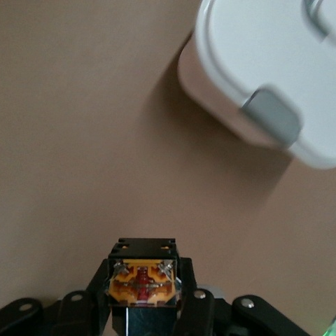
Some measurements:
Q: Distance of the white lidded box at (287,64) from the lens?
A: 259 mm
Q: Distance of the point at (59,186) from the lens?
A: 357 mm
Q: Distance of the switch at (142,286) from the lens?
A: 124 mm
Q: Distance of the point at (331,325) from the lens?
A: 517 mm
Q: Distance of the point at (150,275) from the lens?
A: 127 mm
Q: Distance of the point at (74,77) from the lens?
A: 352 mm
